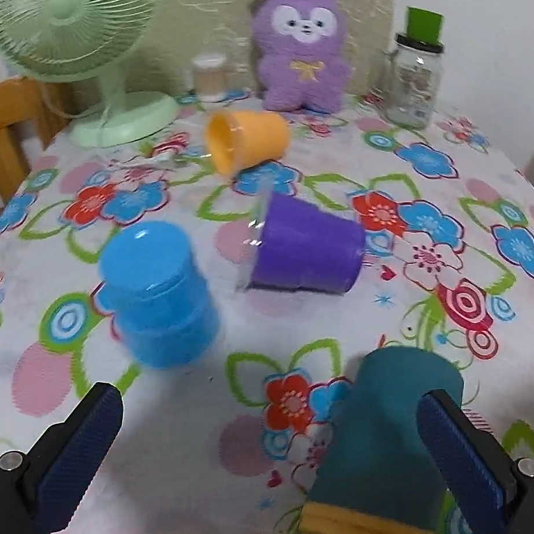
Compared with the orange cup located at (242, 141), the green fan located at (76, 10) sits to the left in the photo.
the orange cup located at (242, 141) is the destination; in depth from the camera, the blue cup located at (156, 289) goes farther
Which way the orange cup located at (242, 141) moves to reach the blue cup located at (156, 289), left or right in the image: left.
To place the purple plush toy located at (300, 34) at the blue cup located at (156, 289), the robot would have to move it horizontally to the left in the image.
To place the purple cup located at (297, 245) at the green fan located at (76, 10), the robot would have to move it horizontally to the left in the image.
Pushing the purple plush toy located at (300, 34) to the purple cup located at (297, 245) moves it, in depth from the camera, closer
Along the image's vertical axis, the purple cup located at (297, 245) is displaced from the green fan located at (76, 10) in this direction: down.
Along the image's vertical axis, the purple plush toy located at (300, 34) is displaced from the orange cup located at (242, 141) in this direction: up.
